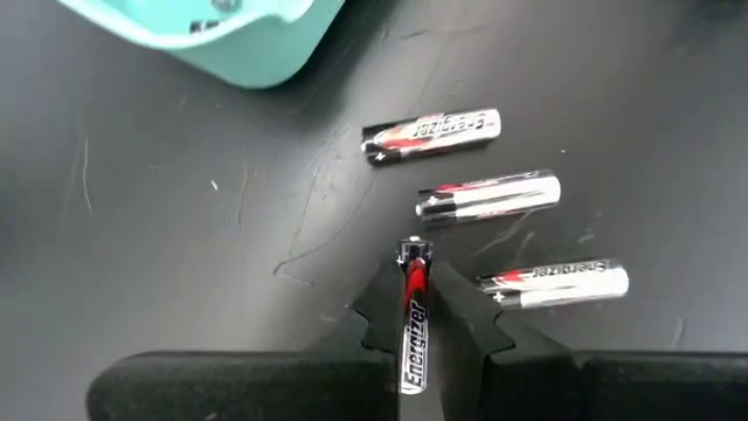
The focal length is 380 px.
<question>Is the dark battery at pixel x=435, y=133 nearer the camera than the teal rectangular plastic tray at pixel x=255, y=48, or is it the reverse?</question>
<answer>teal rectangular plastic tray</answer>
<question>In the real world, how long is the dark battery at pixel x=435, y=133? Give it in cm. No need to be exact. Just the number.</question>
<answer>5</answer>
